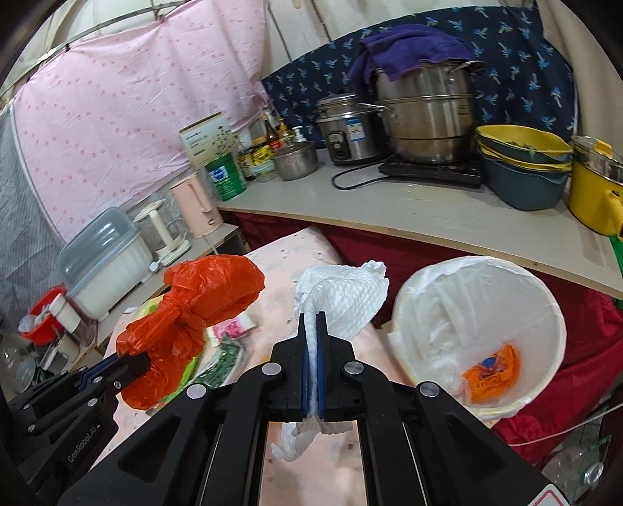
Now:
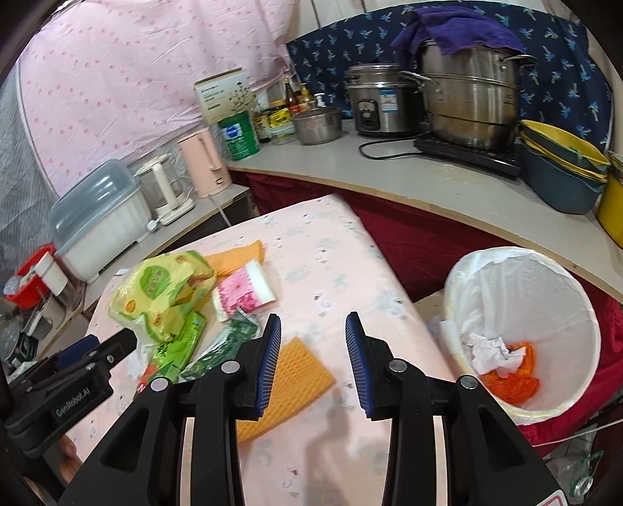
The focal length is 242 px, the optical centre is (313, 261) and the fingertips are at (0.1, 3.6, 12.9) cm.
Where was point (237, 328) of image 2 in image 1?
[226, 350]
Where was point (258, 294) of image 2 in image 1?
[242, 322]
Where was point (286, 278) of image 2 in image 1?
[266, 307]
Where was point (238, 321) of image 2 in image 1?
[226, 345]
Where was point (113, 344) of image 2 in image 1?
[120, 368]
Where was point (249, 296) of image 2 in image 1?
[235, 324]
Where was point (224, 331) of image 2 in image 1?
[217, 353]
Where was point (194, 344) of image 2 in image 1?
[194, 365]
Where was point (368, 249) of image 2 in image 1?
[334, 277]
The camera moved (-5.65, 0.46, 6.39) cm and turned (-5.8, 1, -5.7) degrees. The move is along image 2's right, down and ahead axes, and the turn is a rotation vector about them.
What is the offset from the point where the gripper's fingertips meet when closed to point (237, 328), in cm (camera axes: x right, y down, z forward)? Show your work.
In image 1: (226, 350)
Lens distortion: too large to triangulate
Depth ≈ 28.9 cm
Right of the camera ≈ -9.6 cm
Down from the camera ≈ 8.5 cm
From the fingertips = (right, down, depth) − fingertips = (-9.6, 8.5, 28.9) − (0.1, 3.6, 12.9) = (-9.7, 4.9, 16.0) cm
Would closing now pinch that exact spot? no
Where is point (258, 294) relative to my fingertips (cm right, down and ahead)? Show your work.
In image 1: (242, 322)
Lens distortion: too large to triangulate
Depth ≈ 30.8 cm
Right of the camera ≈ -7.2 cm
Down from the camera ≈ 4.3 cm
From the fingertips = (right, down, depth) − fingertips = (-7.2, 4.3, 30.8) − (0.1, 3.6, 12.9) = (-7.3, 0.7, 17.9) cm
Would closing now pinch that exact spot? no
